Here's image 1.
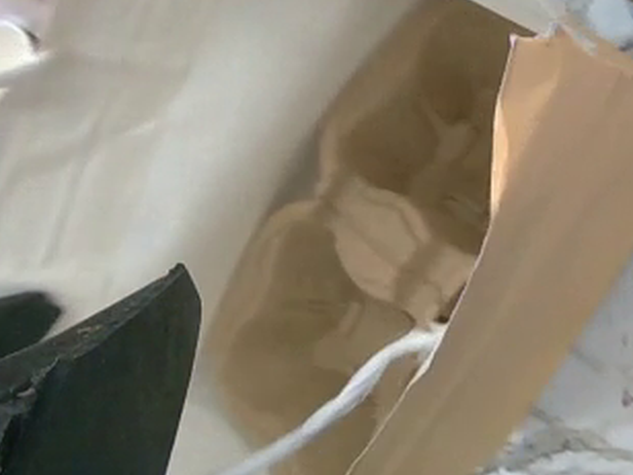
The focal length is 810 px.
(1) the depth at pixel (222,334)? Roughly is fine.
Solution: about 315 millimetres
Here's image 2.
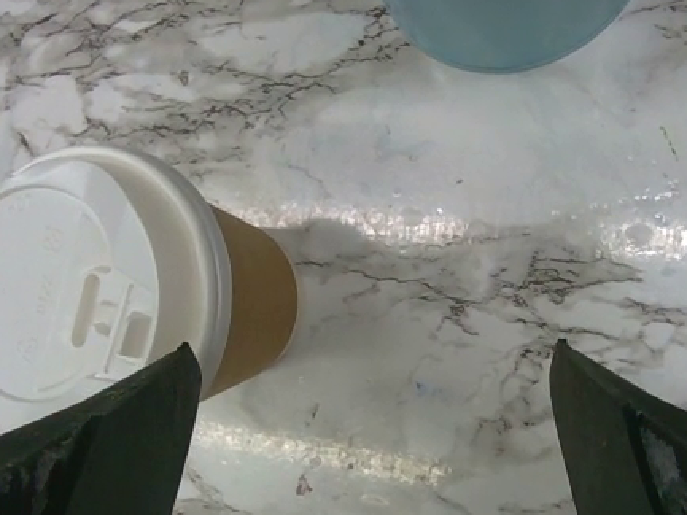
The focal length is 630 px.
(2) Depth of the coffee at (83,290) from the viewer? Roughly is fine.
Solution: about 172 millimetres
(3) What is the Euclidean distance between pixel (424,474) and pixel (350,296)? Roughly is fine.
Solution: about 75 millimetres
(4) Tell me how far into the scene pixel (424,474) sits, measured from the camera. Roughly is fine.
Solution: about 235 millimetres
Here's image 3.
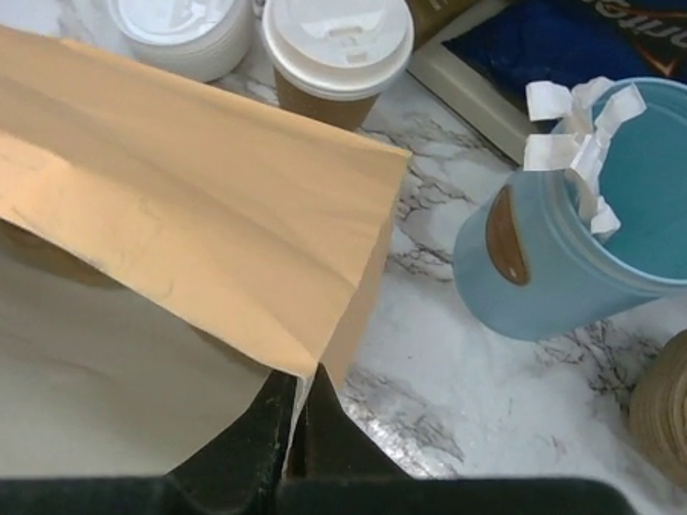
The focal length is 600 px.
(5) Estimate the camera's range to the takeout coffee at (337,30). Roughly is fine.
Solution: about 349 millimetres
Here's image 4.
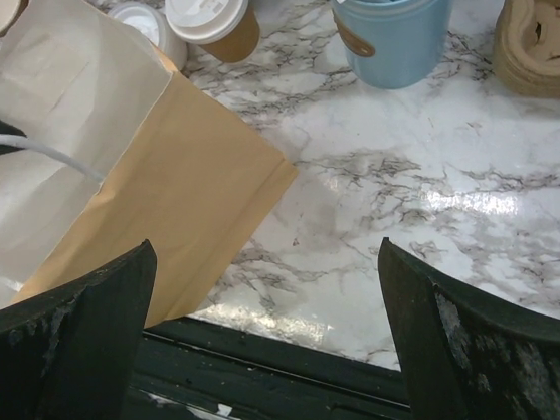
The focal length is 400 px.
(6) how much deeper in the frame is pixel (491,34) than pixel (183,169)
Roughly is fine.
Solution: about 150 millimetres
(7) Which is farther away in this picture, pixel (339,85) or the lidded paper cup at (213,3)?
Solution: pixel (339,85)
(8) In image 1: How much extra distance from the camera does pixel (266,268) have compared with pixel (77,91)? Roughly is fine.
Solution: about 81 millimetres
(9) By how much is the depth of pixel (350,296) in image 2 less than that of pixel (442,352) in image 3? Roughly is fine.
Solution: 154 millimetres
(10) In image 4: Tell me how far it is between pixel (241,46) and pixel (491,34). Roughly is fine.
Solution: about 264 millimetres
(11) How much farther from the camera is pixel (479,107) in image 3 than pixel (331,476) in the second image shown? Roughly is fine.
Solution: 183 millimetres
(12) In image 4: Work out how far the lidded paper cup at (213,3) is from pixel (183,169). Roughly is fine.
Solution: about 221 millimetres
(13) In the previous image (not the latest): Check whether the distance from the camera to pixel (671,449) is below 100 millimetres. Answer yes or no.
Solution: no
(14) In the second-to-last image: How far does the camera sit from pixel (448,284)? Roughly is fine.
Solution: about 420 millimetres
